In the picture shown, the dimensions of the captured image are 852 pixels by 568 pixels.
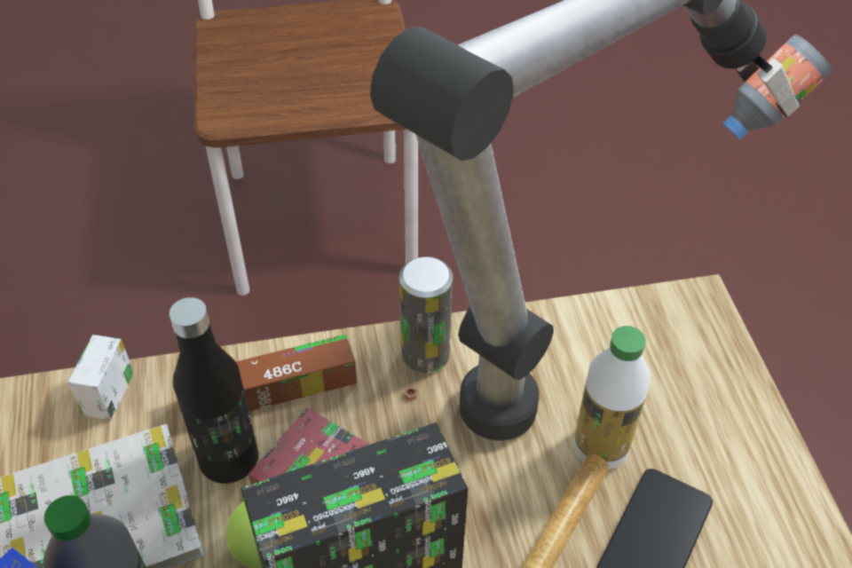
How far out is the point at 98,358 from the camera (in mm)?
999

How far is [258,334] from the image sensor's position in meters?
2.12

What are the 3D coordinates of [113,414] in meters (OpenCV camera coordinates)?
(-0.323, 0.135, 1.023)

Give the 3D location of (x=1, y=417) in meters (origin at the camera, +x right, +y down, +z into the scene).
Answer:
(-0.439, 0.138, 1.023)

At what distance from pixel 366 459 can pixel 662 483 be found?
356 millimetres

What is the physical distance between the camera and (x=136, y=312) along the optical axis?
2.16 m

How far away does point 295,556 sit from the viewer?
711 millimetres

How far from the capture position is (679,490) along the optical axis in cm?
96.3

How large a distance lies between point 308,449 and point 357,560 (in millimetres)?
230

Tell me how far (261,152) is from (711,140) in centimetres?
115.1

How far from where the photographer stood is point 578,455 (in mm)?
994

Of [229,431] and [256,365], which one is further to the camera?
[256,365]

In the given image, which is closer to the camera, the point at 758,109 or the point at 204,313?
the point at 204,313

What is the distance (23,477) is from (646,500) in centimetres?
60.3

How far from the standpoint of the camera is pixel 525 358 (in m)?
0.91

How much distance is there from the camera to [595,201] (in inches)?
94.37

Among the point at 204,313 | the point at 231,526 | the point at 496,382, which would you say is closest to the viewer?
the point at 204,313

